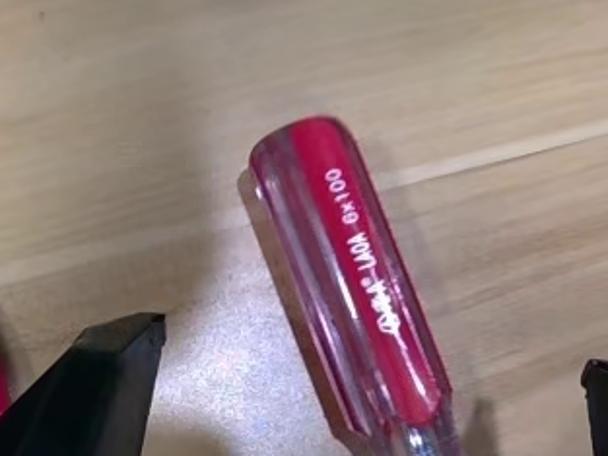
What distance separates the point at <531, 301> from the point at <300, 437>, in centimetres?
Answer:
6.1 centimetres
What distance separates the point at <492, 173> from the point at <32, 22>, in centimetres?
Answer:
10.7 centimetres
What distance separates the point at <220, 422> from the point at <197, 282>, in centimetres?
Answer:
3.0 centimetres
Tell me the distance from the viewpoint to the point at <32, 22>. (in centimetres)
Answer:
17.2 centimetres
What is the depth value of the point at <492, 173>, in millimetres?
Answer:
178 millimetres
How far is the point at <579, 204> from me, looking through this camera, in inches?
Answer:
7.0 inches
